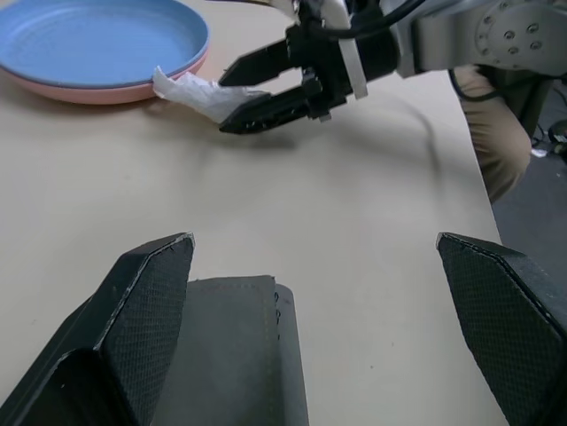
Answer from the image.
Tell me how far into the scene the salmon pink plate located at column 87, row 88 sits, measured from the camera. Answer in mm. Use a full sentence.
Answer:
The z-distance from the camera to the salmon pink plate located at column 87, row 88 is 279 millimeters.
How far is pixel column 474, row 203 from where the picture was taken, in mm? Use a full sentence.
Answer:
In this image, the depth of pixel column 474, row 203 is roughly 270 millimeters.
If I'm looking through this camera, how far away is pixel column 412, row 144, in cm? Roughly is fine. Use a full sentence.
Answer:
In camera coordinates, pixel column 412, row 144 has a depth of 31 centimeters.
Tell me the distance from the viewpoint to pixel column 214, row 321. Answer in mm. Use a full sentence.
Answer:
The range from the camera to pixel column 214, row 321 is 153 millimeters.
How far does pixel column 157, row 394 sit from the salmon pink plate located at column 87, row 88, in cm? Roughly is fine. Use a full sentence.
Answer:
As the crow flies, the salmon pink plate located at column 87, row 88 to pixel column 157, row 394 is 28 centimeters.
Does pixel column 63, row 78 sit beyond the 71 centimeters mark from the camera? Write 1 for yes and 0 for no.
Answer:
0
